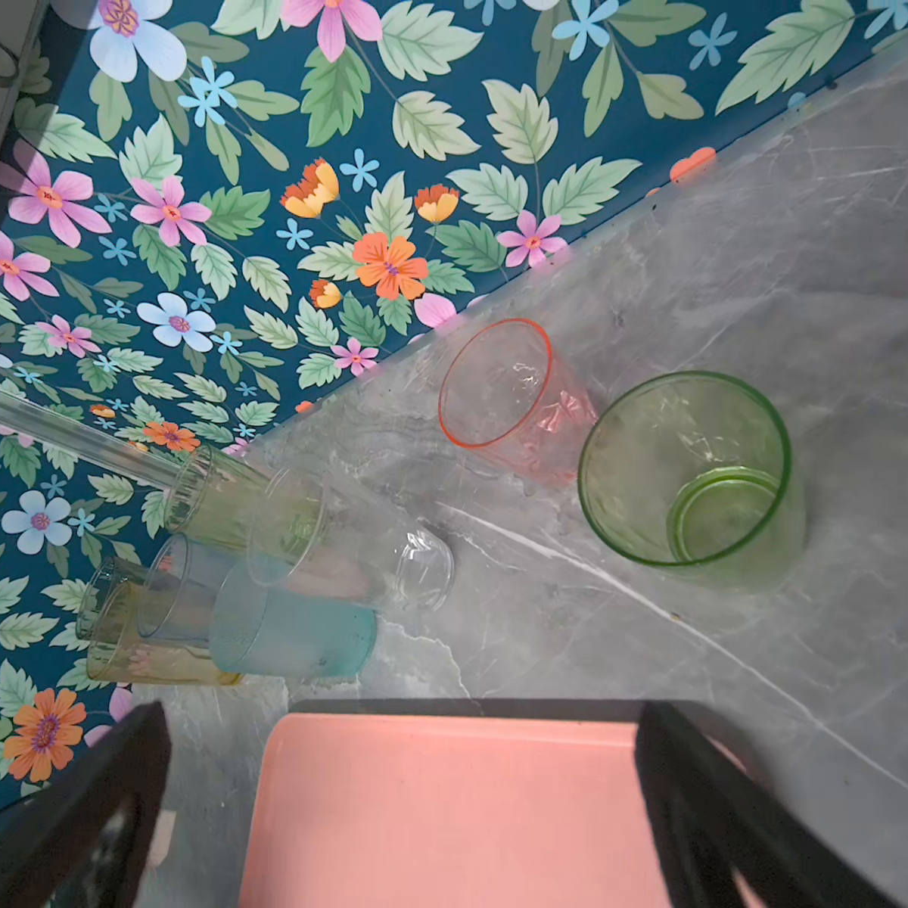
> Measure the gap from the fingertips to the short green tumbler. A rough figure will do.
261 millimetres from the fingertips.
